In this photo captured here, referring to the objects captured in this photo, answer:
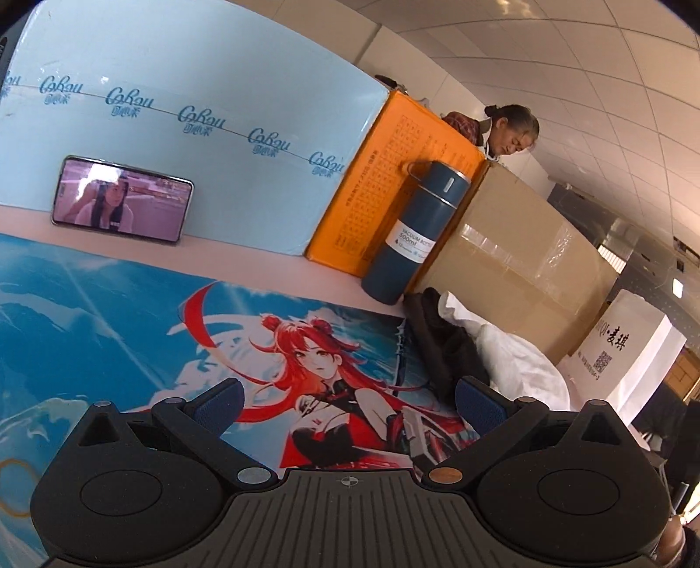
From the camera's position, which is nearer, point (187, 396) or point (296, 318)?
point (187, 396)

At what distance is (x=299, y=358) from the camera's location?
11.13 inches

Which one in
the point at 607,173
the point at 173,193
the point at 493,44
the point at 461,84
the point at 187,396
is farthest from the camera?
the point at 461,84

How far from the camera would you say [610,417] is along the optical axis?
0.241 ft

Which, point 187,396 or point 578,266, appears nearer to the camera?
point 187,396

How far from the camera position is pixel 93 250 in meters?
0.245

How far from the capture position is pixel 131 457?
0.185 ft

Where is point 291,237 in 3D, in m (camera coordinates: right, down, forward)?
(-0.087, -0.092, 0.459)

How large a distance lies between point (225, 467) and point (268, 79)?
0.381 meters

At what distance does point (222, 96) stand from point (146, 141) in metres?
0.096

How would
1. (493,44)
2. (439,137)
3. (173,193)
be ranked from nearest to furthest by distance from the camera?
1. (173,193)
2. (439,137)
3. (493,44)

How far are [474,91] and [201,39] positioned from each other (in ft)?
15.748

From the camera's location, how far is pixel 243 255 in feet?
1.323

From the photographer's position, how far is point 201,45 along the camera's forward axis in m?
0.236

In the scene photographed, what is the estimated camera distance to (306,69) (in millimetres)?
314

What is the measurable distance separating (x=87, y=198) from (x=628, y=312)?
93.9 centimetres

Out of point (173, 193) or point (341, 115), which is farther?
point (341, 115)

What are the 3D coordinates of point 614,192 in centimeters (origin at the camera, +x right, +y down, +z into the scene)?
(382.5, -159.6, 342.1)

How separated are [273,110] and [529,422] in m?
0.387

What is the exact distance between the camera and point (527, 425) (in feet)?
0.258

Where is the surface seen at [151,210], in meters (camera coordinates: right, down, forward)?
(-0.222, -0.101, 0.302)

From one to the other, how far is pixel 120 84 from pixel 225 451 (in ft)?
1.191

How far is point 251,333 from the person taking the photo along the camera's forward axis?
0.918 ft
